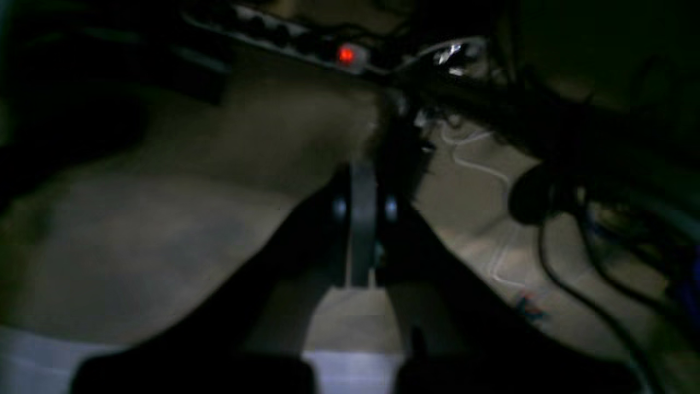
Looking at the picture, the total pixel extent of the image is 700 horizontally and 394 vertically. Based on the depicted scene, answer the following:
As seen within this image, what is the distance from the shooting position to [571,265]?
0.302 metres
